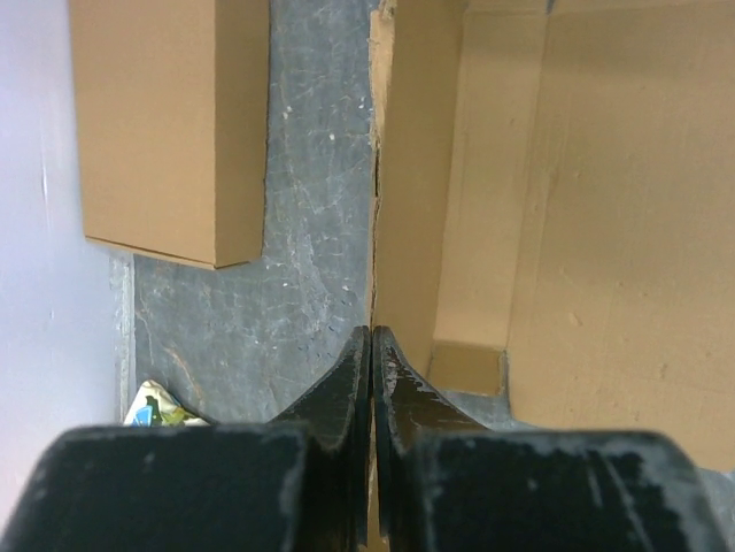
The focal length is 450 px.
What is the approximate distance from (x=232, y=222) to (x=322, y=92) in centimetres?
14.2

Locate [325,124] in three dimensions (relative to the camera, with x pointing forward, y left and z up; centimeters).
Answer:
(40.0, 4.4, 13.4)

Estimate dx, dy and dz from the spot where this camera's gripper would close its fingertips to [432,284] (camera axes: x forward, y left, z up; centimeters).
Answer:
(20.3, -4.8, 1.2)

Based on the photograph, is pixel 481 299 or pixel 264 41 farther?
pixel 264 41

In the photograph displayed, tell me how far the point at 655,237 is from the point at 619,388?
0.382ft

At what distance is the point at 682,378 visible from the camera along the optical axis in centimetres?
32.0

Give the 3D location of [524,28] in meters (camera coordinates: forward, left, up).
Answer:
(0.319, -0.107, 0.177)

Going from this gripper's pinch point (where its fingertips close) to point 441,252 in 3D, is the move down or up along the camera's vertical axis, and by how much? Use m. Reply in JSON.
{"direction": "up", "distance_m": 0.038}

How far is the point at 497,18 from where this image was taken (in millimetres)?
325

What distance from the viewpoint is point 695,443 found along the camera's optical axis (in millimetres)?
324

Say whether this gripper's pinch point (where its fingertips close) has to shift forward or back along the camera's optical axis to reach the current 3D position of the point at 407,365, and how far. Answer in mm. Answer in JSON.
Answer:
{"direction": "back", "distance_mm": 43}

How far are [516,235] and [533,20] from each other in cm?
15.4

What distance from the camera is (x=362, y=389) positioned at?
93 millimetres

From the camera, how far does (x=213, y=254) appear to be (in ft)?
1.325

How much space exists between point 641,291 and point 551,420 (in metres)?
0.125

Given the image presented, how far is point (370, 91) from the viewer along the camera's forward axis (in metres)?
0.378

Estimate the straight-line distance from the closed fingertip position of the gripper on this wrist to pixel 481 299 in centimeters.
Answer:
23.8

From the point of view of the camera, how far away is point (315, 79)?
1.298ft

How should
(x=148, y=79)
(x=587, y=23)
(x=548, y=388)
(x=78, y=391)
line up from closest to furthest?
(x=587, y=23)
(x=548, y=388)
(x=148, y=79)
(x=78, y=391)

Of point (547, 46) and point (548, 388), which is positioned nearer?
point (547, 46)

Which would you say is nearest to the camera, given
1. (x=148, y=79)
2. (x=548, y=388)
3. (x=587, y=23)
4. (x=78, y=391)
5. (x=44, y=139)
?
(x=587, y=23)

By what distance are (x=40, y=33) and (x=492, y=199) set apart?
1.449ft

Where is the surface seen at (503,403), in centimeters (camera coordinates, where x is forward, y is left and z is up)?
(37.8, -10.9, -10.8)

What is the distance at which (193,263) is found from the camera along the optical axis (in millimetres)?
417

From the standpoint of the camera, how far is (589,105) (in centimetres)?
31.1

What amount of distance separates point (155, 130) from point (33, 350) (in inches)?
10.87

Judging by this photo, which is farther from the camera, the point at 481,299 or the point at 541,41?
the point at 481,299
